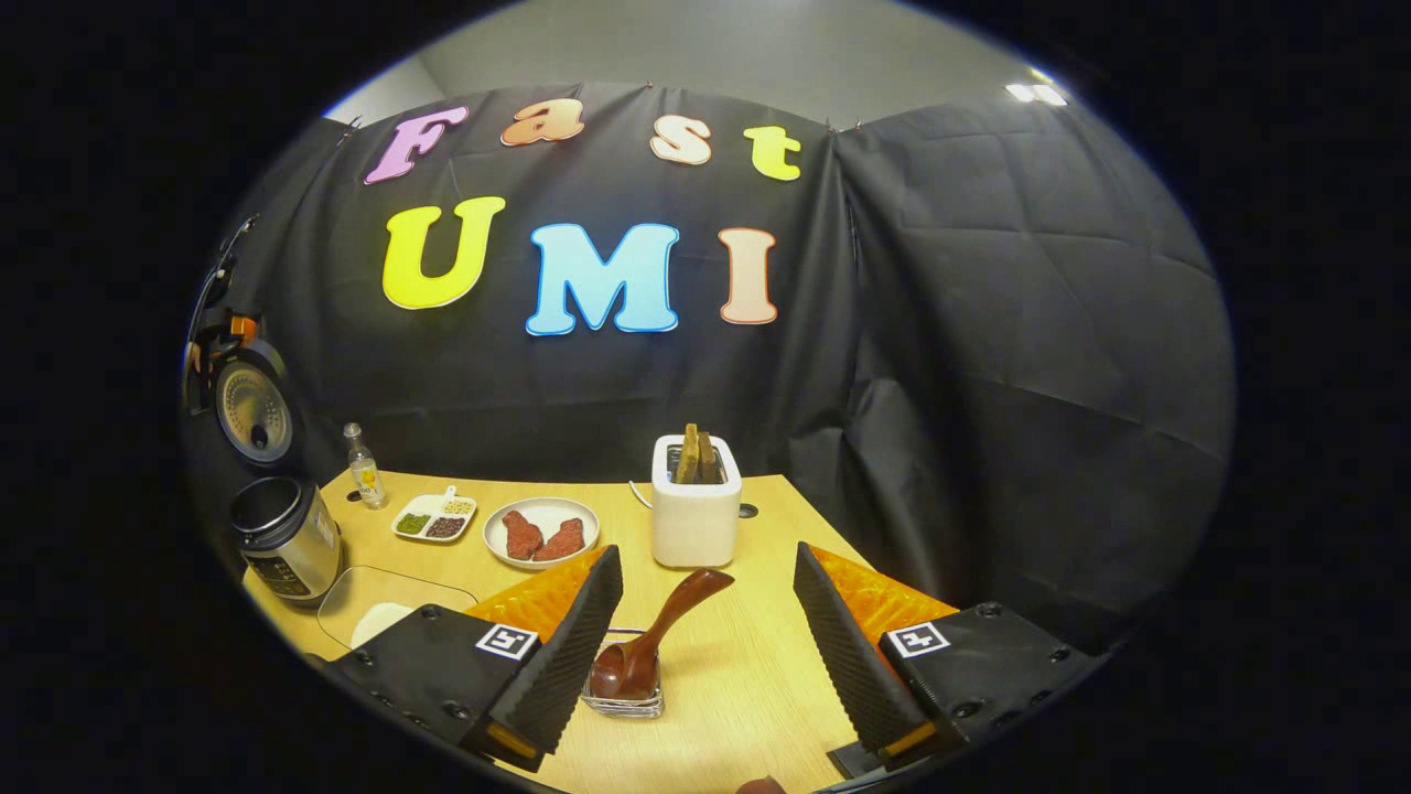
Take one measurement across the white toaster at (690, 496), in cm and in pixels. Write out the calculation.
Actual size ~ 11.3 cm
Opposite edges: (653, 495), (740, 498)
Apparent size = sqrt((740 - 653)**2 + (498 - 495)**2) = 87 px
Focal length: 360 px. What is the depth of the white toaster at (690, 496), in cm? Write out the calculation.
Distance from the camera = focal length * actual size / apparent size = 360 * 11.3 / 87 = 46.8 cm
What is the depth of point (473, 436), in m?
0.76
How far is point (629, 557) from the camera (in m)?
0.50
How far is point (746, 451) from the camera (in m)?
0.96
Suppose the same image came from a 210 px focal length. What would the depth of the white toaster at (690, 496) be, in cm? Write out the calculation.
Distance from the camera = focal length * actual size / apparent size = 210 * 11.3 / 87 = 27.3 cm
